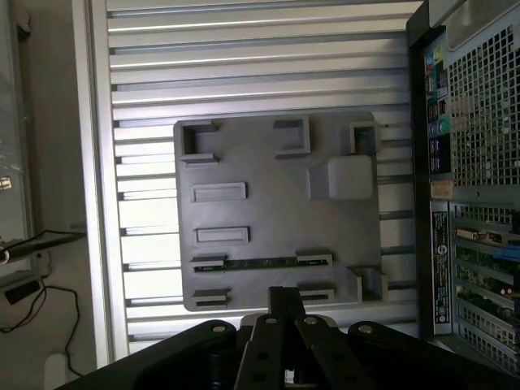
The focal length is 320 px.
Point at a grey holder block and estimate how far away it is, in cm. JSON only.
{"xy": [221, 191], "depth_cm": 33.7}
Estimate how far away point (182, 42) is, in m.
0.352
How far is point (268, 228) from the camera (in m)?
0.344
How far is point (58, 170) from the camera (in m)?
1.203
